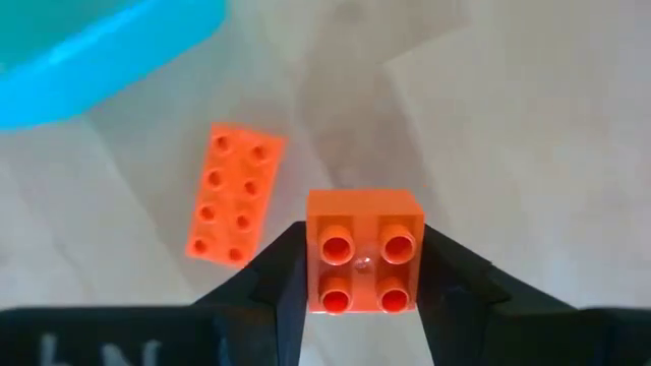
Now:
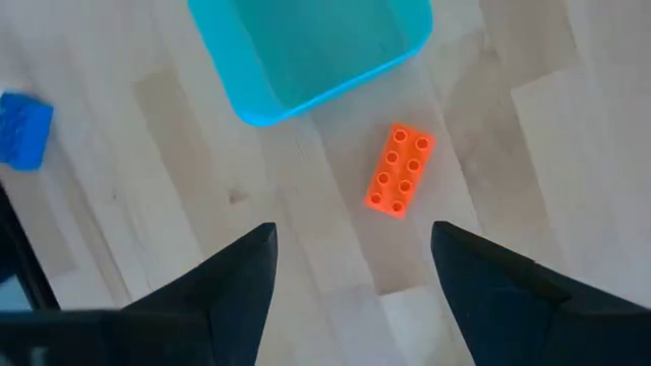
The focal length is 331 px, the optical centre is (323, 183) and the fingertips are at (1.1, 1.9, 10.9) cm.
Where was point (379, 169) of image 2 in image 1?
[200, 198]
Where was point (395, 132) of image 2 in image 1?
[215, 139]
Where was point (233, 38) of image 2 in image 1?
out of view
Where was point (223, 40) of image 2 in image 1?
out of view
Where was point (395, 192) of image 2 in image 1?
[228, 233]
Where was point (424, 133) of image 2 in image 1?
[263, 135]
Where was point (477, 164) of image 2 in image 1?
[354, 169]
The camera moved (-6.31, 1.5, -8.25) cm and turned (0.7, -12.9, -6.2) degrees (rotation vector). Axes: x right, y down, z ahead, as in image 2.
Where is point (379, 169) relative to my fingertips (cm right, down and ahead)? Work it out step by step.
In image 1: (200, 198)
Lens distortion: small
With the camera's turn undone = (200, 198) rotated by (-0.7, 12.9, 6.2) degrees = (278, 192)
Parallax in x = 278 - 379 = -101 px
Pixels from centre = 278 - 323 = -45 px
Depth = (focal length * move right - pixels from centre * move ahead) / parallax = (331 * (-6.31) - (-45) * (-8.25)) / (-101) = (-2088.61 - 371.25) / (-101) = -2459.86 / (-101) = 24.4 cm
Right of the camera = (x - centre x) * depth / focal length = (379 - 323) * 24.4 / 331 = 4.1 cm
Down from the camera = (y - centre y) * depth / focal length = (169 - 183) * 24.4 / 331 = -1.0 cm
Offset = (right, down, depth) - fingertips = (4.1, -1.0, 24.4) - (1.1, 1.9, 10.9) = (3.0, -2.9, 13.5) cm
Would the fingertips close on that exact spot? no
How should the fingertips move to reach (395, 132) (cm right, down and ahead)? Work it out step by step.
In image 1: (215, 139)
Lens distortion: small
With the camera's turn undone = (215, 139) rotated by (-0.7, 12.9, 6.2) degrees = (298, 138)
Parallax in x = 298 - 395 = -97 px
Pixels from centre = 298 - 323 = -25 px
Depth = (focal length * move right - pixels from centre * move ahead) / parallax = (331 * (-6.31) - (-25) * (-8.25)) / (-97) = (-2088.61 - 206.25) / (-97) = -2294.86 / (-97) = 23.7 cm
Right of the camera = (x - centre x) * depth / focal length = (395 - 323) * 23.7 / 331 = 5.2 cm
Down from the camera = (y - centre y) * depth / focal length = (132 - 183) * 23.7 / 331 = -3.7 cm
Offset = (right, down, depth) - fingertips = (5.2, -3.7, 23.7) - (1.1, 1.9, 10.9) = (4.1, -5.6, 12.8) cm
Would the fingertips close on that exact spot? no
